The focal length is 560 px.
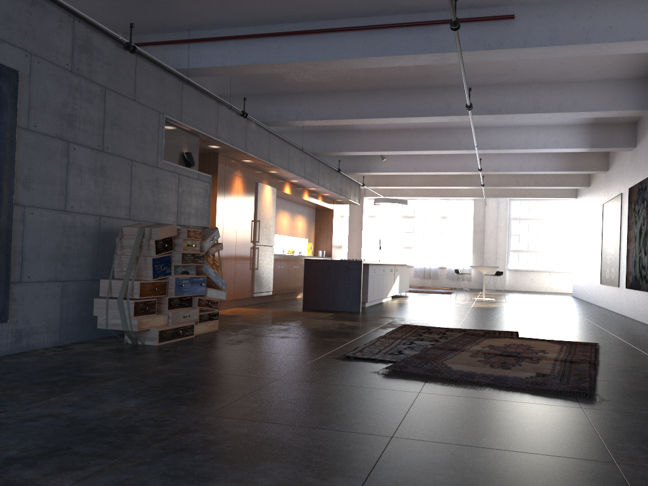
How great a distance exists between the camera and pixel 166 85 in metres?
7.18

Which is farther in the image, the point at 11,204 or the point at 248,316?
the point at 248,316

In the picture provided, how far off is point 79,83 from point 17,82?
82 cm

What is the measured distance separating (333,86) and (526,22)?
4.02 meters

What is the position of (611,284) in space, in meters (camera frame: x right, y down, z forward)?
(6.27, 0.69, 13.32)

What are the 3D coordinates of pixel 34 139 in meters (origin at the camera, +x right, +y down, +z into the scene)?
(-2.89, -1.07, 5.17)

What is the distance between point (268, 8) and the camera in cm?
680

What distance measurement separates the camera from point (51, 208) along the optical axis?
5.40m

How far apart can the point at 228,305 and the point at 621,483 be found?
8.46 metres

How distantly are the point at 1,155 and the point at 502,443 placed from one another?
4.59 metres

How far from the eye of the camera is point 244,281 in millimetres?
10722

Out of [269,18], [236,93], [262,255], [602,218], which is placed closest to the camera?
[269,18]

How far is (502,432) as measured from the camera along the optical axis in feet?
10.4

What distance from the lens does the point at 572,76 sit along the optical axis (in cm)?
882

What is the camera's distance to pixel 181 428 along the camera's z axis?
3.03 meters

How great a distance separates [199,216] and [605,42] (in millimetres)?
5636

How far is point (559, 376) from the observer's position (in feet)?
15.3

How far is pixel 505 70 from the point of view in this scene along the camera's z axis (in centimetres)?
865

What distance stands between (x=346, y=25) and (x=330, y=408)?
17.0 feet

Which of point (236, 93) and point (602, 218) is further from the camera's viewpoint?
point (602, 218)

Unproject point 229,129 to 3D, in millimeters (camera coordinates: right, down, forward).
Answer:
(-1878, -1993, 8876)

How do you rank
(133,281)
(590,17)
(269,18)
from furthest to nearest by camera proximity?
(269,18), (590,17), (133,281)

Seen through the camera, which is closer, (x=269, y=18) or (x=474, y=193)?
(x=269, y=18)
